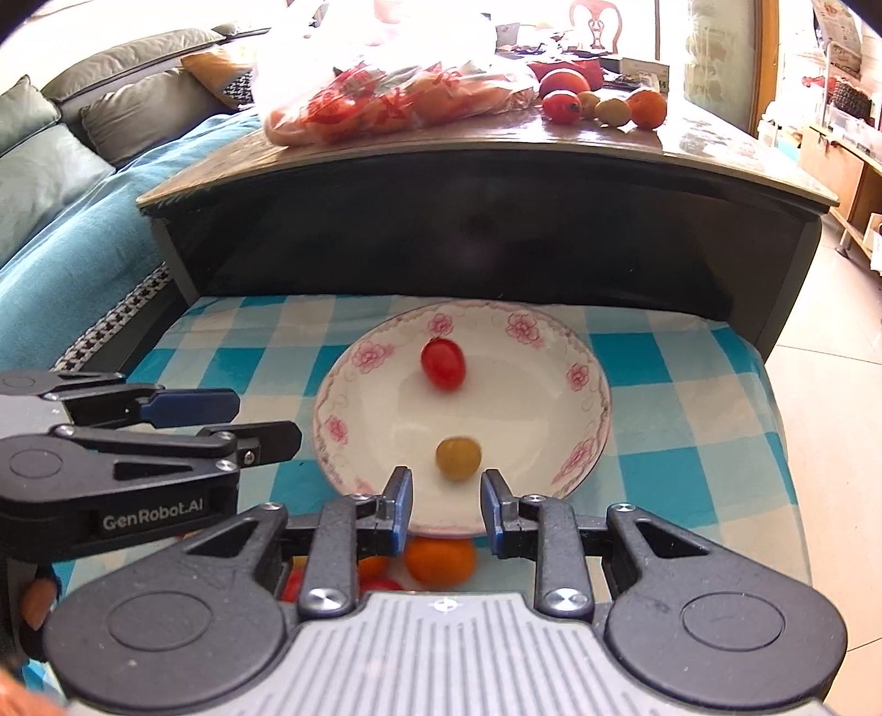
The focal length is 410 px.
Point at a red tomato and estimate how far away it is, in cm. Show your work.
Pixel: (442, 361)
Endpoints: (430, 340), (458, 386)
Size in pixels = sqrt((458 - 430)**2 + (386 - 340)**2) = 54 px
Physical size ~ 3.6 cm
Distance from the camera = focal length * physical size / size in pixels = 410 * 3.6 / 54 = 27.3 cm
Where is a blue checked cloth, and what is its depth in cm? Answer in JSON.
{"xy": [696, 448], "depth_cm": 22.4}
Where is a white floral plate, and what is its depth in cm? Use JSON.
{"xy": [531, 399], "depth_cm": 26.3}
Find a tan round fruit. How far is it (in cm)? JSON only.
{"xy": [613, 113], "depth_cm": 24.2}
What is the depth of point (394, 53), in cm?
24.7
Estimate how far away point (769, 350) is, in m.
0.300
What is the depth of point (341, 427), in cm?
25.1
